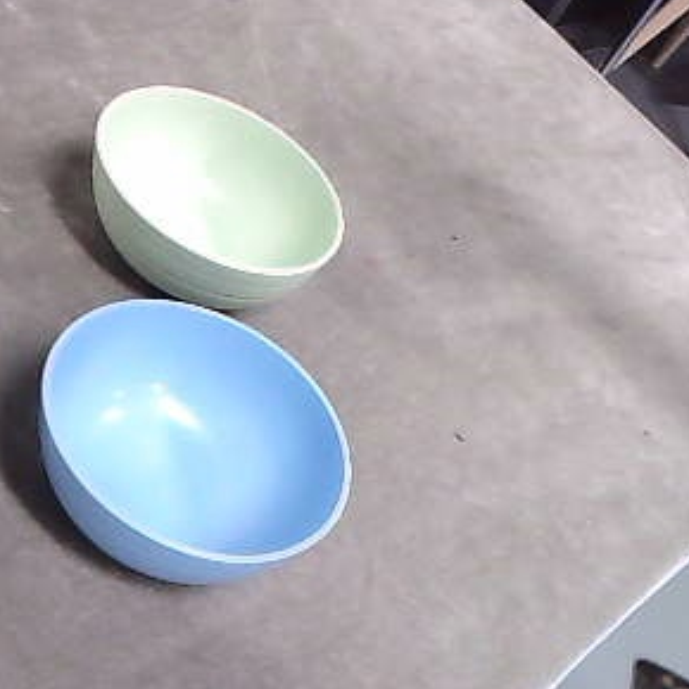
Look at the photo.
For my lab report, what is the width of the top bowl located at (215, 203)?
13.7 cm
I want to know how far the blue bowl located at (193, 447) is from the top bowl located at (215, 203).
19.5 cm
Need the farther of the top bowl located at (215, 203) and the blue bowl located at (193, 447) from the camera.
The top bowl
